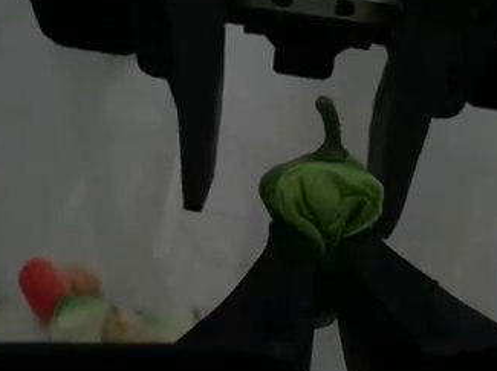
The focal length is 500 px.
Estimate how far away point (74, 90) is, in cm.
32.3
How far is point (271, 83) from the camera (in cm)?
34.9
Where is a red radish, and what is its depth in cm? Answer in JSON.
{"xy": [45, 286], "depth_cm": 20.1}
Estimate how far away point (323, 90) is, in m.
0.348
